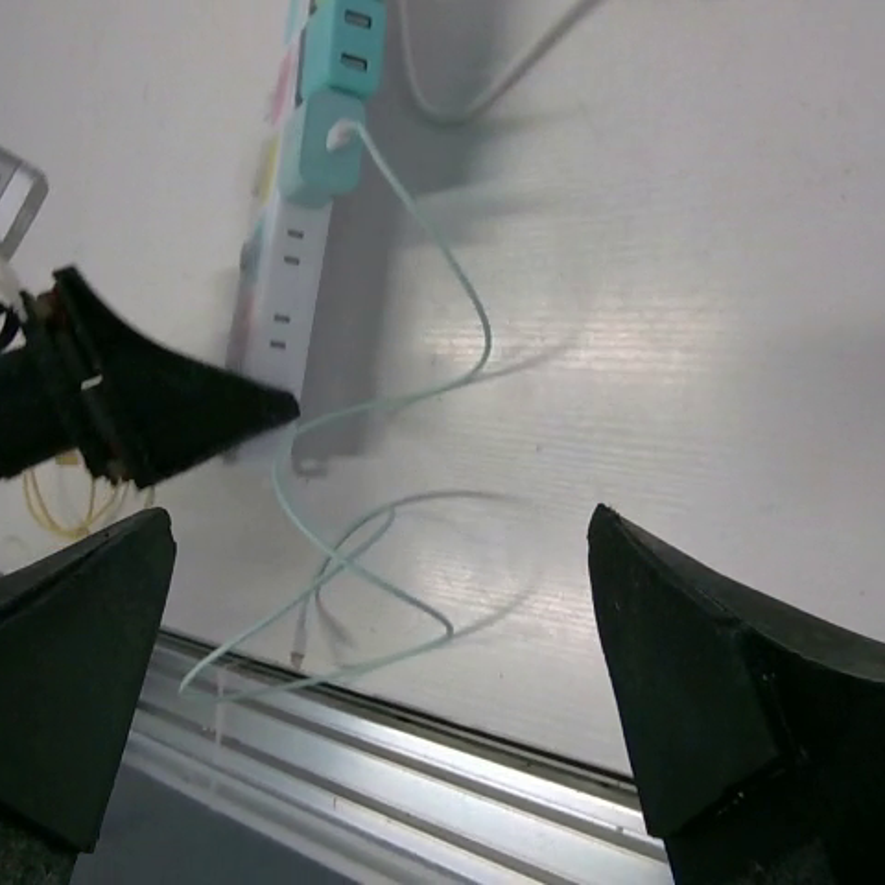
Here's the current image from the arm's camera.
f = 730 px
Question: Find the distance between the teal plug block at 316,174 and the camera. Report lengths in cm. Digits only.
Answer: 32.3

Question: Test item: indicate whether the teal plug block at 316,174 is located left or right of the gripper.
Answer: left

